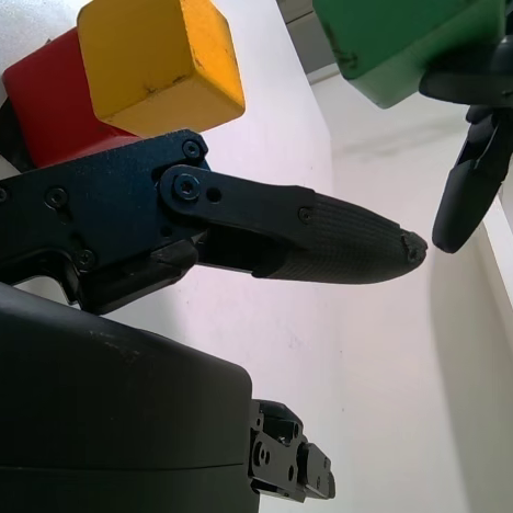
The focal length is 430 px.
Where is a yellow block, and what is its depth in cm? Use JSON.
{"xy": [159, 59], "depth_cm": 15.6}
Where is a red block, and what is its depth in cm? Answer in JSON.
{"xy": [47, 82], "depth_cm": 18.4}
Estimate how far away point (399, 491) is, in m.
0.585
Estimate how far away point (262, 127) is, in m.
0.493
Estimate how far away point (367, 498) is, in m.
0.591
